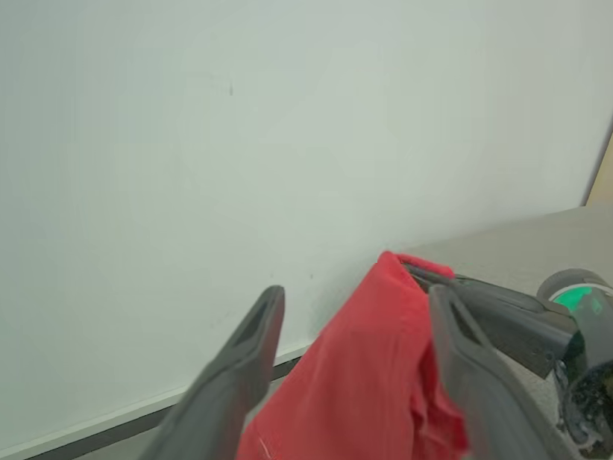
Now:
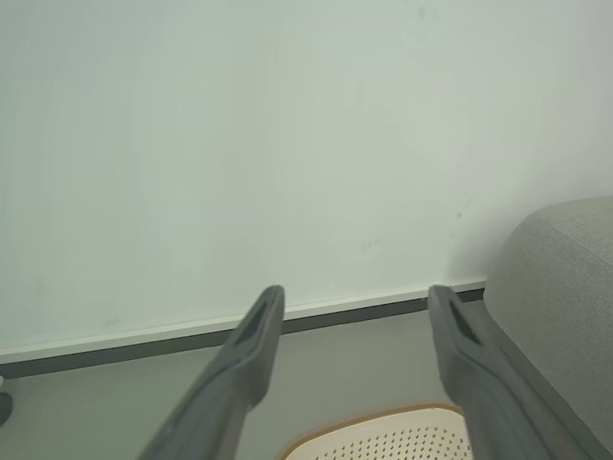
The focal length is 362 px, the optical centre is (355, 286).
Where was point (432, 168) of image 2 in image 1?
[268, 238]
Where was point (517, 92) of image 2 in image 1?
[337, 163]
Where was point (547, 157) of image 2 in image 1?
[377, 217]
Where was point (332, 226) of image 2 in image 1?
[168, 310]
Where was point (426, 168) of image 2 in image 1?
[263, 239]
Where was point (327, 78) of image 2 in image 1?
[133, 162]
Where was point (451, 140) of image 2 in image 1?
[282, 211]
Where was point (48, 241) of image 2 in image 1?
out of view
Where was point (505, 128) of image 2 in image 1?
[332, 196]
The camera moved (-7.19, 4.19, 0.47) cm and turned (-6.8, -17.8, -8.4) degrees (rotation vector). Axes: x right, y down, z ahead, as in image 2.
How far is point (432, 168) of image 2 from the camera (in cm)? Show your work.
In image 1: (268, 238)
Lens distortion: small
Without the rotation = (268, 238) rotated by (6.8, 17.8, 8.4) degrees = (392, 191)
Disparity in x = 392 - 432 = -40 px
Pixels from centre = 392 - 355 = 37 px
Depth = (focal length * move right - pixels from centre * move ahead) / disparity = (362 * (-7.19) - 37 * 0.47) / (-40) = (-2602.78 - 17.39) / (-40) = -2620.17 / (-40) = 65.5 cm
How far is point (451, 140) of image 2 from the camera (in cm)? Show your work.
In image 1: (282, 211)
Lens distortion: small
Without the rotation = (282, 211) rotated by (6.8, 17.8, 8.4) degrees = (410, 164)
Disparity in x = 410 - 451 = -41 px
Pixels from centre = 410 - 355 = 55 px
Depth = (focal length * move right - pixels from centre * move ahead) / disparity = (362 * (-7.19) - 55 * 0.47) / (-41) = (-2602.78 - 25.85) / (-41) = -2628.63 / (-41) = 64.1 cm
